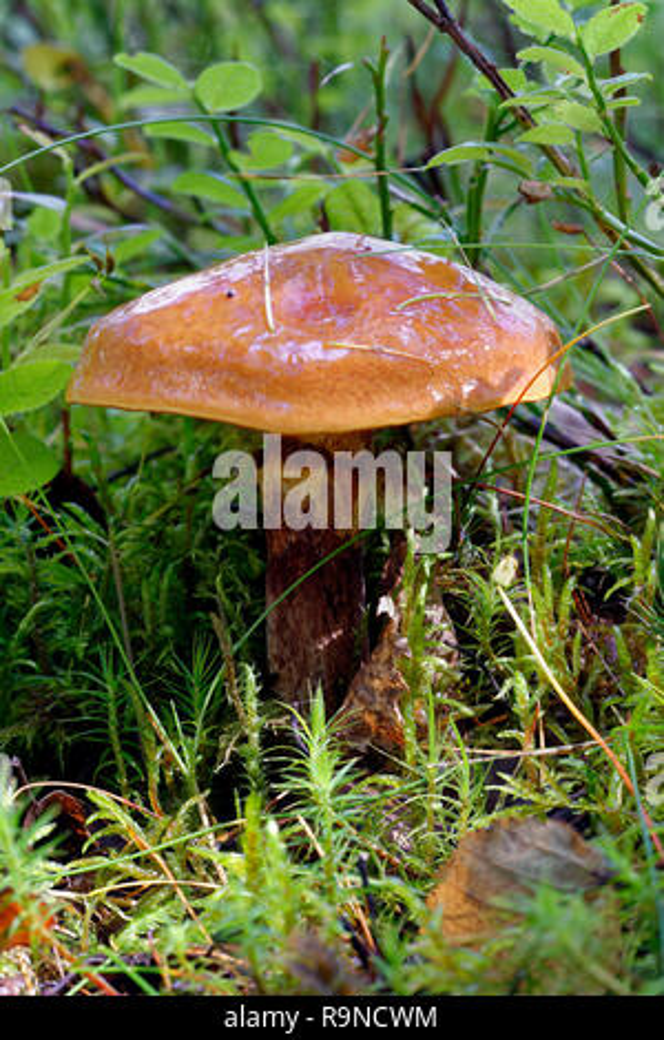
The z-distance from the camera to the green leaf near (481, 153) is 23.0 centimetres.
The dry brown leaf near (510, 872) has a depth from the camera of 17.6 centimetres.
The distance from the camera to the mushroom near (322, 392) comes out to 19.8 centimetres.
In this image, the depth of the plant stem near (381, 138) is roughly 25.8 centimetres.
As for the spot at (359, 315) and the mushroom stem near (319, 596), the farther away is the mushroom stem near (319, 596).
